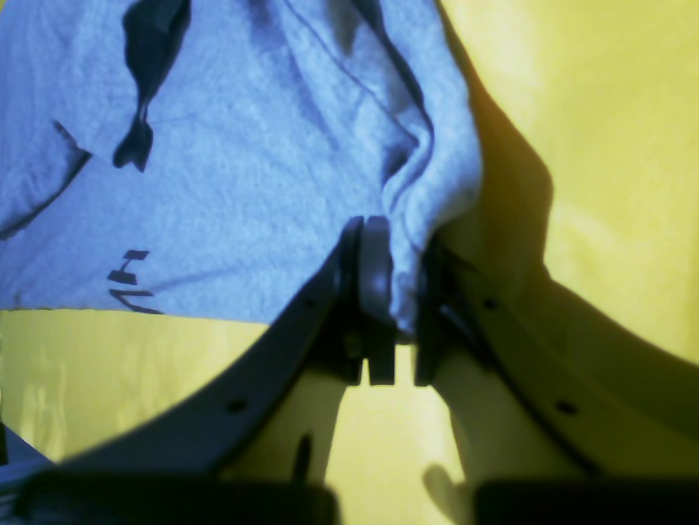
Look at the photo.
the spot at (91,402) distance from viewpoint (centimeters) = 31.8
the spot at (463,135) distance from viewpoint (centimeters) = 10.6
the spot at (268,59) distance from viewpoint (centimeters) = 16.6
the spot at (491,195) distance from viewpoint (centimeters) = 11.0
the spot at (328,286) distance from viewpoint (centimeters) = 9.2
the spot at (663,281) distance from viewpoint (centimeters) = 8.8
